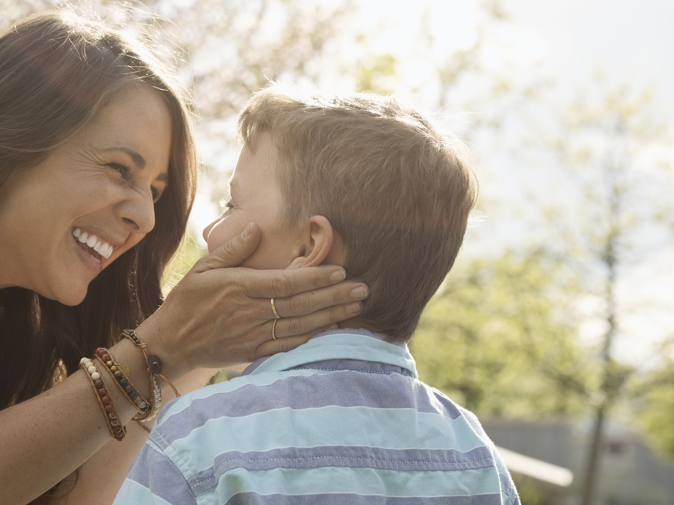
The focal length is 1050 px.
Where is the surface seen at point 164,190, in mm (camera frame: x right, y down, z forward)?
(-424, -152, 2541)

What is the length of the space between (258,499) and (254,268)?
54cm

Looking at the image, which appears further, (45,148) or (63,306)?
(63,306)

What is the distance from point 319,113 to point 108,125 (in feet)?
1.82

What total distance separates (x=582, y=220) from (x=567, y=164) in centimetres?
124

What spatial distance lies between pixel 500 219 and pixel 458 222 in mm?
20325

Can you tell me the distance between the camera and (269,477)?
1.55 meters

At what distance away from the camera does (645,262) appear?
22.5m

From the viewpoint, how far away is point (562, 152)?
22555mm

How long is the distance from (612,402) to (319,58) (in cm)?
1260

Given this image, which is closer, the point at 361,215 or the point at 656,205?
the point at 361,215

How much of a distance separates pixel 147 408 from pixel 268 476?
449 mm

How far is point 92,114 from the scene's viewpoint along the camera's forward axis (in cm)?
224

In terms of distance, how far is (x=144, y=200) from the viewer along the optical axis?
7.68 ft

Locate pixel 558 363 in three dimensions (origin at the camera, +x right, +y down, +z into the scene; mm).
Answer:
(4511, 2293, 21904)

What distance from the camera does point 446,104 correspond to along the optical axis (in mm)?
12368

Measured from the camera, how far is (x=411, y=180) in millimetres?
1915

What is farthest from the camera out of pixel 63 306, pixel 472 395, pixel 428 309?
pixel 472 395

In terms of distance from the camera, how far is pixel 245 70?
1198cm

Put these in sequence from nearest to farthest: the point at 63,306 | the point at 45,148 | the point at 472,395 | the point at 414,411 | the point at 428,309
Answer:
1. the point at 414,411
2. the point at 45,148
3. the point at 63,306
4. the point at 428,309
5. the point at 472,395

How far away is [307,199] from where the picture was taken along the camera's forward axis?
1.92 metres

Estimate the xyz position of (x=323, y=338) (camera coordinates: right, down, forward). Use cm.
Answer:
(-3, 15, 180)

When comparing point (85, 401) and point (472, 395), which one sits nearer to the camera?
point (85, 401)
